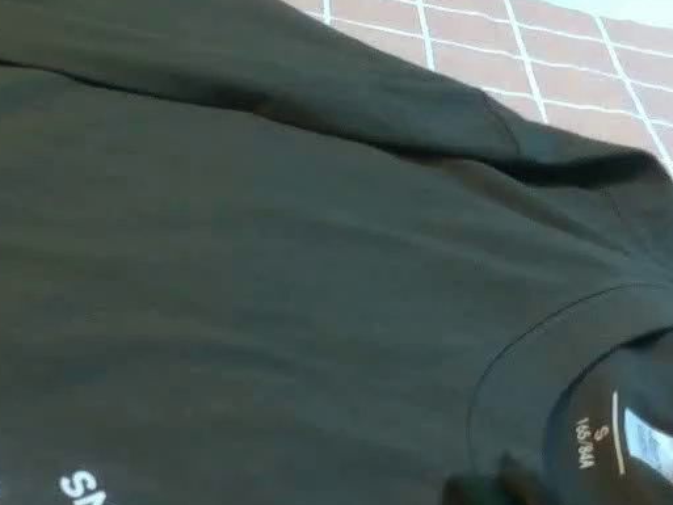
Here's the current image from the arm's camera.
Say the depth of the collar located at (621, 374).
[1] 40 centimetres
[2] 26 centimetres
[1] 40 centimetres
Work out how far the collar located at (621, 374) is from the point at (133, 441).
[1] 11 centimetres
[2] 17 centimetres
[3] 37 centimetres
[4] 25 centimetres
[2] 17 centimetres
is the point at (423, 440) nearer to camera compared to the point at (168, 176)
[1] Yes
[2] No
[1] Yes
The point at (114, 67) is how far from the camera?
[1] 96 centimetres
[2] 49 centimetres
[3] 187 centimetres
[2] 49 centimetres
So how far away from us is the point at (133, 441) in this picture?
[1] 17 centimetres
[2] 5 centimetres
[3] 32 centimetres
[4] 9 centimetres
[3] 32 centimetres
